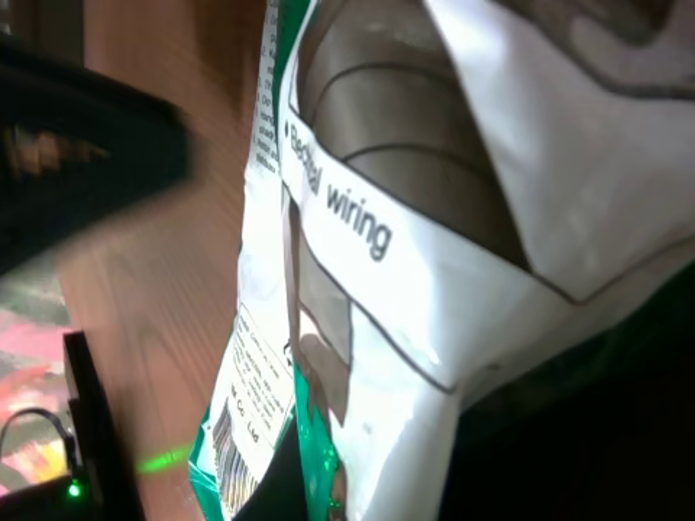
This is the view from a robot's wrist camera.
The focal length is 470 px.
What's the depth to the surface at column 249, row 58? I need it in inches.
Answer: Approx. 5.4 inches
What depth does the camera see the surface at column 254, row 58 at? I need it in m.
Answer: Approx. 0.137 meters
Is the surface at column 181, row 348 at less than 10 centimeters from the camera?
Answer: No
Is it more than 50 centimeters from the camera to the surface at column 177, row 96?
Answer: No
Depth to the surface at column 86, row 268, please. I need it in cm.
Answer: Approx. 44.1 centimeters
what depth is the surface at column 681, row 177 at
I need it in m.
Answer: Approx. 0.052 meters
